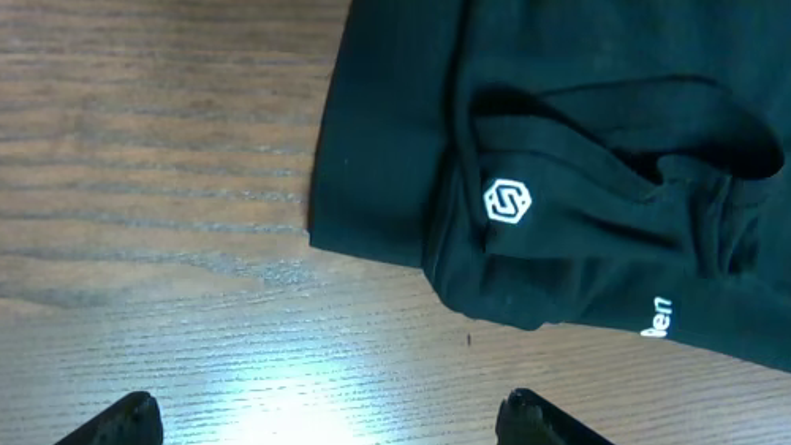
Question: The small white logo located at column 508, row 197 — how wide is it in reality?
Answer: 1.7 centimetres.

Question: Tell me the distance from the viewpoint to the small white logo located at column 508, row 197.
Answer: 20.1 centimetres.

